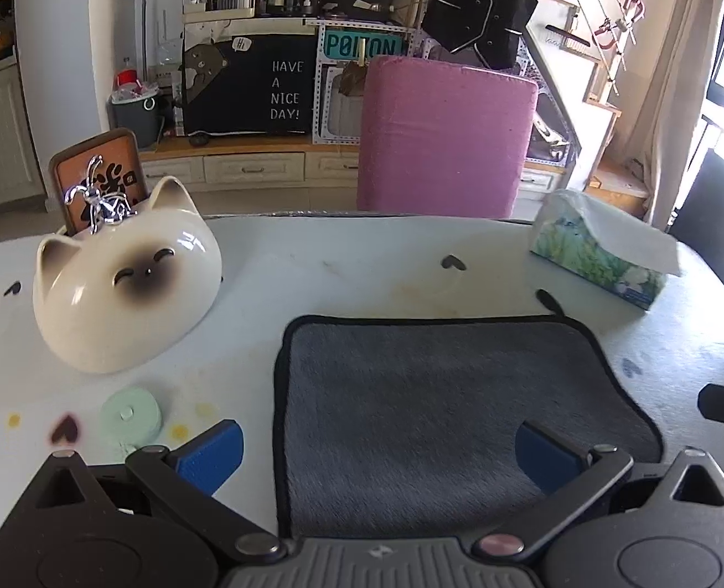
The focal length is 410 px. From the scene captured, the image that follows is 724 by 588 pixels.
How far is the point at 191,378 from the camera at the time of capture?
29.8 cm

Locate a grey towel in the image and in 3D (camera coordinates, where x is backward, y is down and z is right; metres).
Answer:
(436,400), at (-0.295, 0.079, 0.055)

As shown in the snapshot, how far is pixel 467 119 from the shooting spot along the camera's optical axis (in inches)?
60.39

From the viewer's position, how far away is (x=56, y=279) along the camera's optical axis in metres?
0.237

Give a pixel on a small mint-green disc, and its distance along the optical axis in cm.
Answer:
(132, 417), 25.5 cm

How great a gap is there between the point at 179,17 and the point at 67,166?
6.796ft

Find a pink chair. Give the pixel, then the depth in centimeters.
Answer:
[444, 140], 156.6 centimeters

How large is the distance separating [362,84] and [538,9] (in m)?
0.885

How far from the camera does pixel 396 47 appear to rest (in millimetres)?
1530

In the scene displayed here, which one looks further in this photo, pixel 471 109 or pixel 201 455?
pixel 471 109

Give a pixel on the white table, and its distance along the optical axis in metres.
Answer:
(325, 268), 0.410 metres

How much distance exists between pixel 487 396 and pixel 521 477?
0.246 feet

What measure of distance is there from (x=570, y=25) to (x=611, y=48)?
30.4cm

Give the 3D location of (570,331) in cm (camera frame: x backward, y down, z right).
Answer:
(-35.8, 3.3, 19.9)

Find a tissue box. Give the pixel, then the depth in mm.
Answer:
(602,256), 407 mm

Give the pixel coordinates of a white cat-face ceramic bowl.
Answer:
(126, 284)

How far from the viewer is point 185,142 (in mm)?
1745

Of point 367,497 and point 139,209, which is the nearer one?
point 367,497

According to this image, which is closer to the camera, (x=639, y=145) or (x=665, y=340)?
(x=665, y=340)

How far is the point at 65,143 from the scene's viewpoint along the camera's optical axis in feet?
4.980

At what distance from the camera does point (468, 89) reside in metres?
1.463

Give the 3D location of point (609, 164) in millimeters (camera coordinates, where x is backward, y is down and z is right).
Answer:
(-2351, -923, 1665)

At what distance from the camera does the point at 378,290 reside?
39.2 cm
